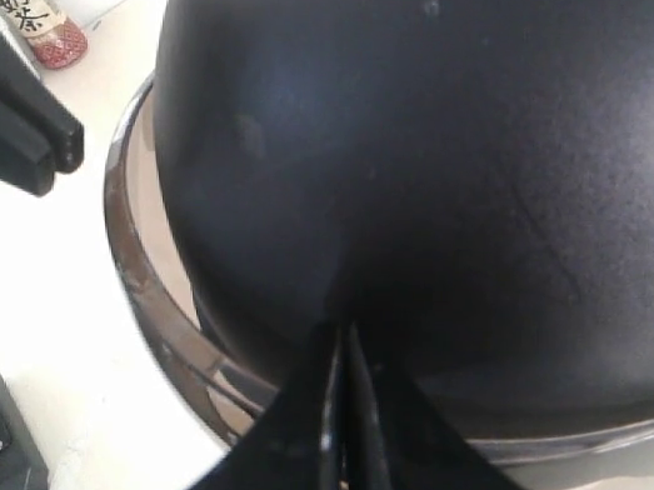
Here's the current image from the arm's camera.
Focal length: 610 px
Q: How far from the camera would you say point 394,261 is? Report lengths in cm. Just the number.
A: 10.9
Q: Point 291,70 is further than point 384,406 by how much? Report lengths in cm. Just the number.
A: 2.1
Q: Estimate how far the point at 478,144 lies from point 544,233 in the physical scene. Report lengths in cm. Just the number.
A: 1.8
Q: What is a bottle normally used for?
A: It is normally used to hold drinks or other liquids.
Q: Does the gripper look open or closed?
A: It looks open, with dark finger parts set well apart at the left and bottom of the view.
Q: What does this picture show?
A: A close-up of a large, smooth, dark rounded object sitting within a shiny rim on a pale surface, with dark gripper parts at the edges and part of a red-and-white item with Chinese writing in the top left corner.
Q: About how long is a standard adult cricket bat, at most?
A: About 96.5 cm (38 inches)
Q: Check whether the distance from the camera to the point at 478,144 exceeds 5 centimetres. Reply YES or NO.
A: YES
